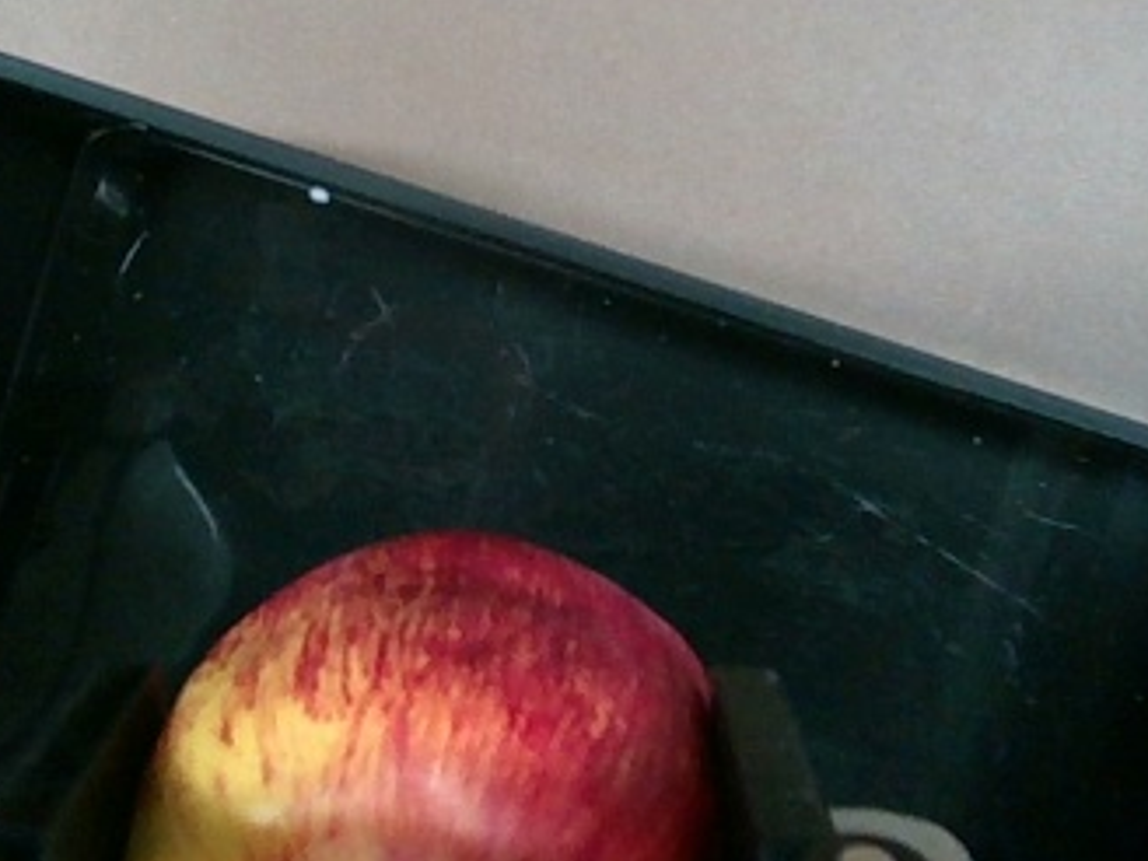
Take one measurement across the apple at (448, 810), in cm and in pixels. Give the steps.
True size: about 5.8 cm
Opposite edges: (138, 810), (715, 810)
Size in the image = 715 - 138 = 577 px
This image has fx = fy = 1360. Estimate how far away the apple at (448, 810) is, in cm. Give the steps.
Distance from the camera = focal length * true size / size in the image = 1360 * 5.8 / 577 = 13.7 cm
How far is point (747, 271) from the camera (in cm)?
31.5
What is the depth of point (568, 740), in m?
0.13
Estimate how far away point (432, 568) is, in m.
0.15
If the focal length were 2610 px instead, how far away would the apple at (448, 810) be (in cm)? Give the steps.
Distance from the camera = focal length * true size / size in the image = 2610 * 5.8 / 577 = 26.2 cm
